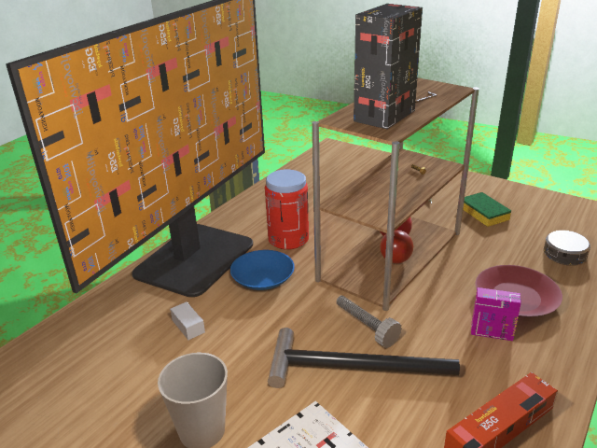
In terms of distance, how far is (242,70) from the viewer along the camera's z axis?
120.2 cm

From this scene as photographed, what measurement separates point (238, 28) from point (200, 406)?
746mm

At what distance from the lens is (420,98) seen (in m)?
1.051

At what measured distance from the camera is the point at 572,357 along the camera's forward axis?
932 mm

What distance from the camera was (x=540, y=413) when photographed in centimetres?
82.2

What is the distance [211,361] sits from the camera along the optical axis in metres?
0.816

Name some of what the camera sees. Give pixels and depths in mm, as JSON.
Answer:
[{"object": "sponge", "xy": [486, 209], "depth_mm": 1296}, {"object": "box", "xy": [187, 320], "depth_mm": 1001}, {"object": "jar", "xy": [286, 209], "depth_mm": 1171}, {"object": "ball", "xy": [399, 247], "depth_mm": 1120}]

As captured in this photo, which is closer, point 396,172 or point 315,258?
point 396,172

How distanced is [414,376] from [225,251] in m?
0.488

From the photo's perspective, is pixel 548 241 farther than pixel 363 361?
Yes

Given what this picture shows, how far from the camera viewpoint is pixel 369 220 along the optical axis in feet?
3.274

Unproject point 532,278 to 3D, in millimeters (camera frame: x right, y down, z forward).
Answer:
(447, 104, 1094)

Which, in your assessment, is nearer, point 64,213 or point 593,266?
point 64,213

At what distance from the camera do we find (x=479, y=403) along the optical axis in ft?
2.815

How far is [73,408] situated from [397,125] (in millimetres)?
668

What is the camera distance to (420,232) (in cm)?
125.8

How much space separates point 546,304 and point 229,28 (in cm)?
79.0

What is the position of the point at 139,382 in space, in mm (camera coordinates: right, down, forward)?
(-251, 249, 921)
